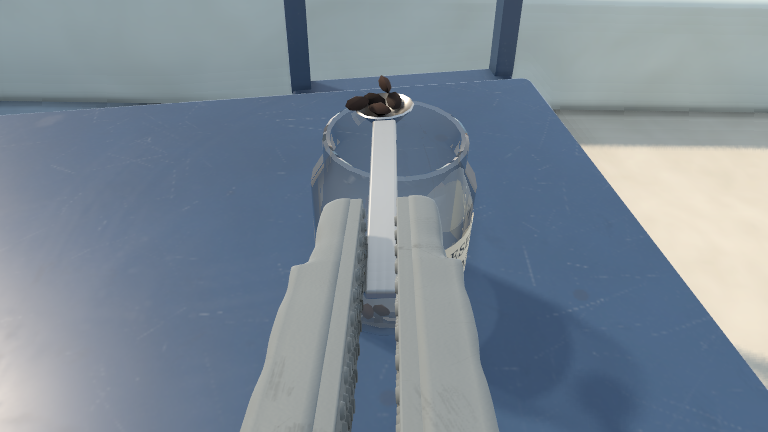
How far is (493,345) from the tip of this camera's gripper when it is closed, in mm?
139

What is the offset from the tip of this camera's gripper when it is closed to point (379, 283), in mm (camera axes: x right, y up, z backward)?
(0, -15, 15)

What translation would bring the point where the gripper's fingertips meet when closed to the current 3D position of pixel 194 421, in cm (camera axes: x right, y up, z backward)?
(-7.9, -8.4, -8.1)

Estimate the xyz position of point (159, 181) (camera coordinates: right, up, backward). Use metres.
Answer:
(-0.140, 0.022, -0.370)

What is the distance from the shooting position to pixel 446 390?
0.298 feet

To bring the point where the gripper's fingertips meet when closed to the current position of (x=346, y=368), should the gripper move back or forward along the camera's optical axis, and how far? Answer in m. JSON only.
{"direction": "back", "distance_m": 0.068}

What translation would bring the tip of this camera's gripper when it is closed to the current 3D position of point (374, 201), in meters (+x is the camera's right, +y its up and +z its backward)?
(-0.002, 0.007, -0.015)

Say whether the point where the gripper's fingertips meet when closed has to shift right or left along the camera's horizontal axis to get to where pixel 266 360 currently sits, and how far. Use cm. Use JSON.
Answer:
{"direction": "left", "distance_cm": 1.9}

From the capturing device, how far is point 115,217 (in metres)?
0.34

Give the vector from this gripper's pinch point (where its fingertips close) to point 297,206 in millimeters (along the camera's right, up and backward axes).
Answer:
(-51, 8, -187)

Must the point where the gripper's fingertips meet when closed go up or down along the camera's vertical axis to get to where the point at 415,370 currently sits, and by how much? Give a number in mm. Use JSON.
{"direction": "down", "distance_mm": 23}

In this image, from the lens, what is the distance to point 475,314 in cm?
29.6

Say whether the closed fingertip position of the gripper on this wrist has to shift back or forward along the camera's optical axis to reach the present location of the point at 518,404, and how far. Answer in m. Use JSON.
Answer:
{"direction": "forward", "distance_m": 0.091}

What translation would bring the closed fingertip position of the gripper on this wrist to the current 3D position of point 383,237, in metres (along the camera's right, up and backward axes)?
(0.001, -0.004, 0.000)

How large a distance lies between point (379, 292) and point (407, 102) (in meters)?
0.11

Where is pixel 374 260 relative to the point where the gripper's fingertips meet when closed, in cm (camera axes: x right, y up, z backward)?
(-0.2, -1.0, 0.8)

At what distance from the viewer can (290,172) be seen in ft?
1.25

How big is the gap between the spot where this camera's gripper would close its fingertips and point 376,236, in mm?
4
